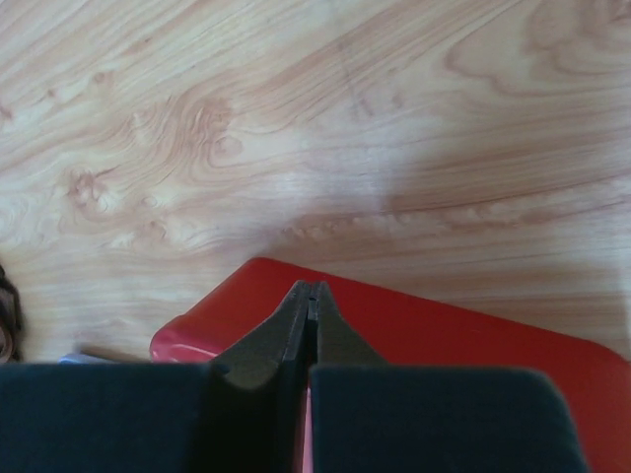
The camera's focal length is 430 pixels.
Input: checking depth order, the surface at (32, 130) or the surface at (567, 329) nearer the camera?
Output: Comparing how far the surface at (32, 130) and the surface at (567, 329) are from the camera, the nearer is the surface at (567, 329).
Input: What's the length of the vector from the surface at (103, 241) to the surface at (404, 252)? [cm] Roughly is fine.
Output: The segment joining the surface at (103, 241) and the surface at (404, 252) has a length of 21 centimeters.
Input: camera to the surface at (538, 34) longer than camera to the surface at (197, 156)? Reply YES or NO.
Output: NO
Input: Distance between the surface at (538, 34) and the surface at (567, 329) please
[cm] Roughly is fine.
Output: Measured in 3D, the distance from the surface at (538, 34) to the surface at (567, 329) is 10 centimeters.
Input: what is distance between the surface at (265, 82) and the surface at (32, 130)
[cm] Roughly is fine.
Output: A straight line from the surface at (265, 82) to the surface at (32, 130) would be 18 centimeters long.
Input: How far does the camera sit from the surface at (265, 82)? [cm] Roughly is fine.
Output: The depth of the surface at (265, 82) is 17 centimeters.
